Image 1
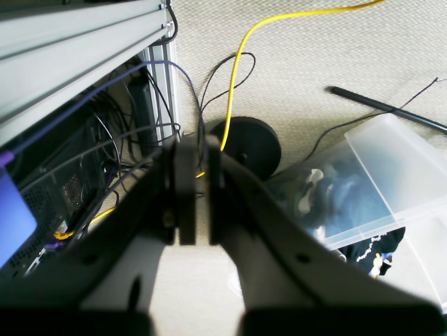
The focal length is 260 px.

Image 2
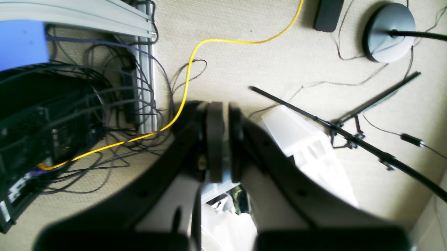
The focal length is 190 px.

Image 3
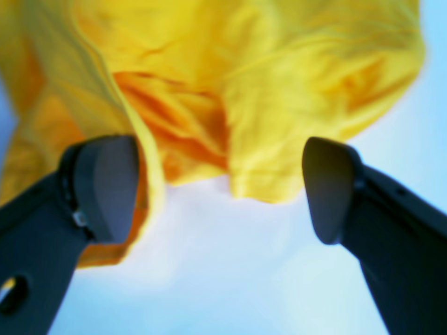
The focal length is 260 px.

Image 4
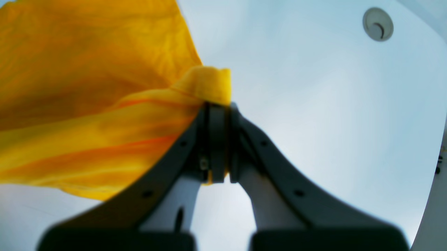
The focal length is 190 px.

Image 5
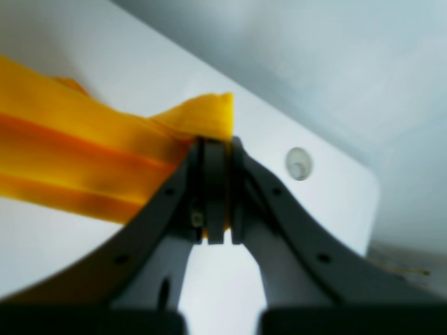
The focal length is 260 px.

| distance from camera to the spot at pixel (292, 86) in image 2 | 77.3 centimetres |
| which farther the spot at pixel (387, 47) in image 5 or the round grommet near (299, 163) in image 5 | the round grommet near (299, 163) in image 5 |
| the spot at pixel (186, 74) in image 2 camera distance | 72.5 centimetres |
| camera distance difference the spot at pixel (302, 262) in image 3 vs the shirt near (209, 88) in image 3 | 3.8 centimetres |
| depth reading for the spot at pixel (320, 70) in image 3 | 19.6 centimetres |
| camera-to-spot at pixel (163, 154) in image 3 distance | 17.3 centimetres |
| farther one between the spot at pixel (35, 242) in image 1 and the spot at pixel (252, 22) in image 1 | the spot at pixel (252, 22) in image 1 |
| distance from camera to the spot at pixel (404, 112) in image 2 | 84.2 centimetres |
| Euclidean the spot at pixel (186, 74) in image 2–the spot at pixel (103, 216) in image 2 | 71.8 centimetres |
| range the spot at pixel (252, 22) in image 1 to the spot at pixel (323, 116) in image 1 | 28.9 centimetres |
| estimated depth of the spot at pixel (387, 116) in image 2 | 84.2 centimetres |
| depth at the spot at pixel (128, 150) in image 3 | 9.2 centimetres |
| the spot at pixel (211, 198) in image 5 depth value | 9.3 centimetres |
